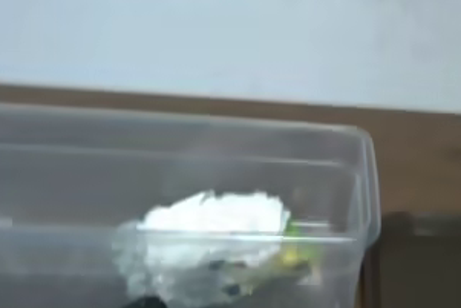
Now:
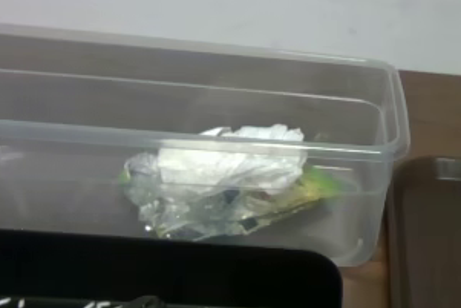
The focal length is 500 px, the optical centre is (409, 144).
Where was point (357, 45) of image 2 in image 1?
[336, 85]
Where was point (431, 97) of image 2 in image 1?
[408, 137]
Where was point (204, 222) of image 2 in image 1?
[188, 301]
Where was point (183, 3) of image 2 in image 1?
[164, 50]
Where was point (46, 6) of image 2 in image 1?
[29, 55]
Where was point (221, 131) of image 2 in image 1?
[203, 197]
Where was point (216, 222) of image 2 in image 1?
[200, 300]
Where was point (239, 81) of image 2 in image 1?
[220, 149]
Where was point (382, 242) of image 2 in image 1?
[358, 304]
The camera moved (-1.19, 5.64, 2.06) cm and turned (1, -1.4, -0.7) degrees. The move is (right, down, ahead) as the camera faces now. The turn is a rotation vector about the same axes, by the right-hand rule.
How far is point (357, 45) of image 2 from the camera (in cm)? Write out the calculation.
Match in image 1: (336, 85)
Lens distortion: small
With the camera's turn undone = (336, 85) rotated by (-1, 1.4, 0.7) degrees = (349, 93)
Shift in y = 93 - 45 = 48 px
Pixels from centre = 93 - 144 = -51 px
Depth = (focal length * move down - pixels from centre * move ahead) / shift = (500 * 5.64 - (-51) * 2.06) / 48 = (2820 - (-105.06)) / 48 = 2925.06 / 48 = 60.9 cm
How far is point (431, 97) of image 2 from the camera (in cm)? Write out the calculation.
Match in image 1: (408, 137)
Lens distortion: small
With the camera's turn undone = (408, 137) rotated by (-1, 1.4, 0.7) degrees = (420, 146)
Shift in y = 146 - 97 = 49 px
Pixels from centre = 146 - 144 = 2 px
Depth = (focal length * move down - pixels from centre * move ahead) / shift = (500 * 5.64 - 2 * 2.06) / 49 = (2820 - 4.12) / 49 = 2815.88 / 49 = 57.5 cm
